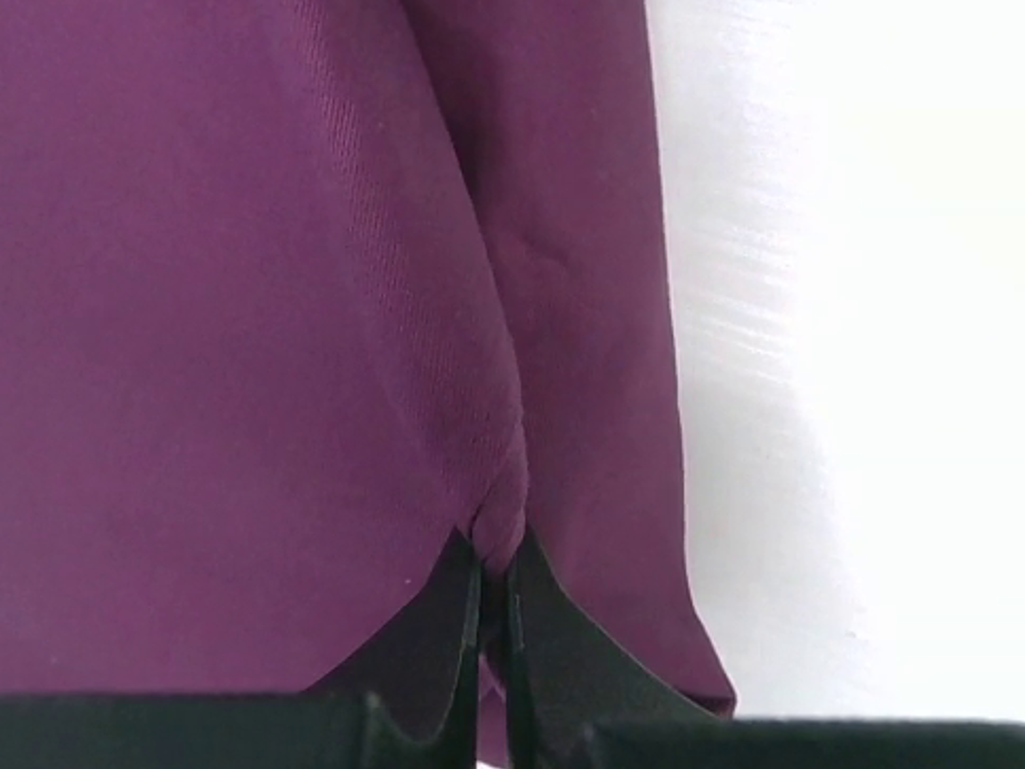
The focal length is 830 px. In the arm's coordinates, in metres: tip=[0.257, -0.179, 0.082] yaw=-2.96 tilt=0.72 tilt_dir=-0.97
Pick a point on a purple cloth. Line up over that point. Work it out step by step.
Purple cloth: pixel (261, 229)
Spot straight below the gripper: (593, 464)
Error right in the picture ~ -0.060 m
Error up in the picture ~ 0.058 m
Picture right, in the arm's axes = (cos(yaw), sin(yaw)) = (cos(-2.96), sin(-2.96)) = (-0.984, -0.181)
Picture up, in the arm's axes = (-sin(yaw), cos(yaw)) = (0.181, -0.984)
Move = error right * picture right + error up * picture up = -0.060 * (-0.984, -0.181) + 0.058 * (0.181, -0.984) = (0.070, -0.046) m
Goal = tip + move = (0.257, -0.179) + (0.070, -0.046) = (0.327, -0.225) m
Length of the move = sqrt(0.070**2 + (-0.046)**2) = 0.084 m
Lined up to begin with (within 0.02 m)? 0.084 >= 0.02, so no
